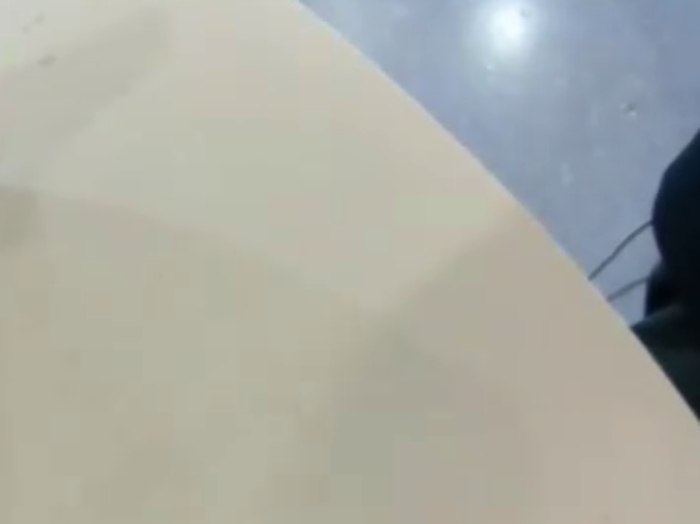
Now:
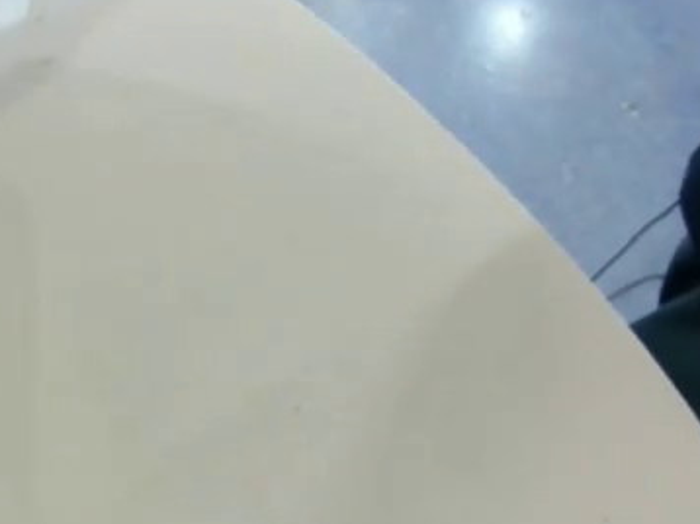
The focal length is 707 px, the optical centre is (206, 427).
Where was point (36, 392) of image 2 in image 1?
[34, 391]
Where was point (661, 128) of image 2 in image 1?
[660, 127]
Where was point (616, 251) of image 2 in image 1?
[615, 251]
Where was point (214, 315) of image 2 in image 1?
[212, 315]
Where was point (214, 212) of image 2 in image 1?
[212, 212]
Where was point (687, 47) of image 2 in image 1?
[686, 47]
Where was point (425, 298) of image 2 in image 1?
[423, 298]
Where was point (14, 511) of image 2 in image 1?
[13, 510]
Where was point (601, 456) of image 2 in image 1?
[599, 456]
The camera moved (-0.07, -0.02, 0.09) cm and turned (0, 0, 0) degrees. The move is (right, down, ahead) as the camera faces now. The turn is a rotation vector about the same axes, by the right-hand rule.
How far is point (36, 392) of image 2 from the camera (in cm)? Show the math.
Match in image 1: (34, 391)
Lens distortion: small
With the camera's turn undone = (34, 391) rotated by (0, 0, 0) degrees = (34, 391)
Disparity in x = 34 − 36 = -2 px, too small to triangulate
Estimated depth ≈ 44.1 cm
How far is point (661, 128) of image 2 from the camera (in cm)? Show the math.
Match in image 1: (660, 127)
Lens distortion: too large to triangulate
Estimated depth ≈ 136.8 cm
